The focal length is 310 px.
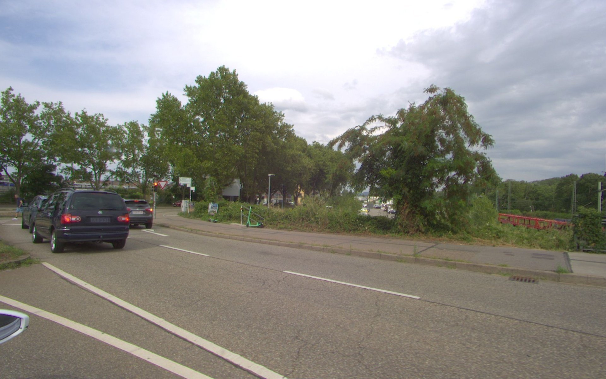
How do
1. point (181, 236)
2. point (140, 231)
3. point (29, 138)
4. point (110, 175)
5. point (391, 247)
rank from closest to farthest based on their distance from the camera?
point (391, 247), point (181, 236), point (140, 231), point (29, 138), point (110, 175)

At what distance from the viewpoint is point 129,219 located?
924 cm

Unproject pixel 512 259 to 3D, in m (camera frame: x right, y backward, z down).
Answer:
(5.38, -7.98, 1.58)

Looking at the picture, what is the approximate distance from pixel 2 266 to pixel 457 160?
42.1 ft

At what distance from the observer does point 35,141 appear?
136 ft

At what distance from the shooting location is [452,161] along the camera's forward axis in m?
11.2

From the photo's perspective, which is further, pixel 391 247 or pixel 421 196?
pixel 421 196

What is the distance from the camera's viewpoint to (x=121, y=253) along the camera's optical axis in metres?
8.51

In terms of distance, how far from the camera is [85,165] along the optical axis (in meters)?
51.9

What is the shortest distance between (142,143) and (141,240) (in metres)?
54.7

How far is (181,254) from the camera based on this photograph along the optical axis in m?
8.78

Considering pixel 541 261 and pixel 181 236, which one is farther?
pixel 181 236

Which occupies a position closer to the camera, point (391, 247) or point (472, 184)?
point (391, 247)

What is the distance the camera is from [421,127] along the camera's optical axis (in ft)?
30.8

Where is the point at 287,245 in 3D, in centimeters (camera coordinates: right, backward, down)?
(-59, -1124, 175)

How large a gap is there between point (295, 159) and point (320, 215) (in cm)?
5223

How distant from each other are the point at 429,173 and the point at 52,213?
1222 cm

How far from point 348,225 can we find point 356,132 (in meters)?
4.49

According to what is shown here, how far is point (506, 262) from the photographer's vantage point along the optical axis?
7627 millimetres

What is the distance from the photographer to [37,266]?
665cm

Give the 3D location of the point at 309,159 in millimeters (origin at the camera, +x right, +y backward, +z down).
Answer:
(1348, -71327, -8015)

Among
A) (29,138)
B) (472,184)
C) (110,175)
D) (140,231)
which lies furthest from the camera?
(110,175)

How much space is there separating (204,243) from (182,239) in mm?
1713
